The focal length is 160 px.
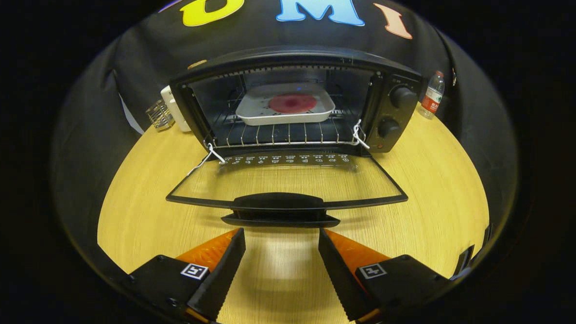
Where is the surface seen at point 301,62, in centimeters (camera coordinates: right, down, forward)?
(1.3, -11.1, 12.5)

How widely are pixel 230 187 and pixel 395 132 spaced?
265 mm

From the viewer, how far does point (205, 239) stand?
0.571 feet

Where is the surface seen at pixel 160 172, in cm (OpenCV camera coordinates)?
(-28.3, 2.1, 26.9)

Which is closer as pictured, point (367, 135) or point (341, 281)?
point (341, 281)

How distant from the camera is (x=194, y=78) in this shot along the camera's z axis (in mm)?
132

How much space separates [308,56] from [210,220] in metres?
0.259

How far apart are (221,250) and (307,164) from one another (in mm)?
183

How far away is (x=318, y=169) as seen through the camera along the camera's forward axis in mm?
239

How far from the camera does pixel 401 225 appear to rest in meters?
0.164

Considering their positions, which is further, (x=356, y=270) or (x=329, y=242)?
(x=329, y=242)

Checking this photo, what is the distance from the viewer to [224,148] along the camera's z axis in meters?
0.248

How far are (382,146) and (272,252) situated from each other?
0.242 metres

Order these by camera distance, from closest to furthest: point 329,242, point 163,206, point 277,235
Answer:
point 329,242
point 277,235
point 163,206

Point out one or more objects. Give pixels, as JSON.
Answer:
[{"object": "worktop", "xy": [436, 184]}]

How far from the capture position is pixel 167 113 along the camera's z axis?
0.389 meters

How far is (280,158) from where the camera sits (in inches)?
9.86

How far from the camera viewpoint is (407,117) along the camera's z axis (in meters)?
0.174
